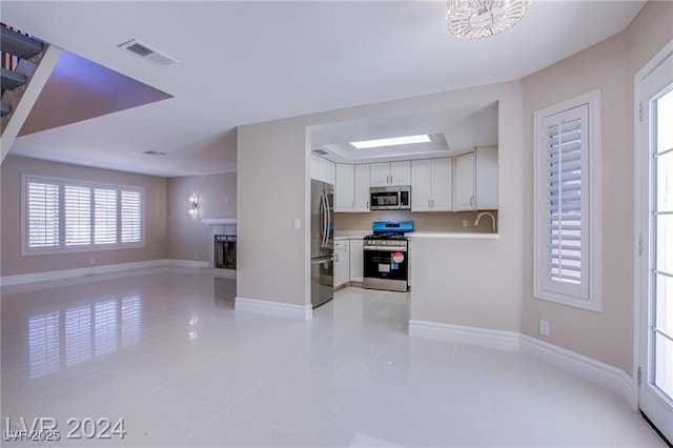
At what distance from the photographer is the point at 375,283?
5477mm

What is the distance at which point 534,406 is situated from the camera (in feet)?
6.41

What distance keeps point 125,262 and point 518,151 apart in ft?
29.1

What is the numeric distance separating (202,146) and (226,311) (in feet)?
9.48

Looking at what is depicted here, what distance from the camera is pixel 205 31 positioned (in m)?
2.08

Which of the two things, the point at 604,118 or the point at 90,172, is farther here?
the point at 90,172

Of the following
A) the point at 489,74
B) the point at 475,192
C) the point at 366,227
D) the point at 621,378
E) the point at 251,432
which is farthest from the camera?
the point at 366,227

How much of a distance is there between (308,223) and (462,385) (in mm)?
2394

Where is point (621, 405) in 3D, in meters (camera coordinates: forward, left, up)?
(1.98, -1.87, -1.19)

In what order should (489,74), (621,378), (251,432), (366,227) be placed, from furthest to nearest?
1. (366,227)
2. (489,74)
3. (621,378)
4. (251,432)

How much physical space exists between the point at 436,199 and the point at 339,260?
208 centimetres

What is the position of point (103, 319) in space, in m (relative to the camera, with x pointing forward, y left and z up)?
(3.75, 2.89, -1.18)

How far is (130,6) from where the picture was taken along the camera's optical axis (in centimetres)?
184

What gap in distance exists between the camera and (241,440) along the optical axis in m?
1.64

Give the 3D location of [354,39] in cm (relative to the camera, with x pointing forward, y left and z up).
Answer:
(216, -13, 132)

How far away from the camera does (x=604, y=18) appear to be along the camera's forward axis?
1.96 metres

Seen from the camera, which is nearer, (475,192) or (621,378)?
(621,378)

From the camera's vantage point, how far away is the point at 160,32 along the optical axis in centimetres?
209

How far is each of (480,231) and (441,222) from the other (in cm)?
70

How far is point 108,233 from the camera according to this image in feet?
24.6

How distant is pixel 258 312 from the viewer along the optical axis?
4.03m

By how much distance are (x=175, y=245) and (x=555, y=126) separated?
9.04 meters

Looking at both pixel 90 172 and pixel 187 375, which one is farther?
pixel 90 172
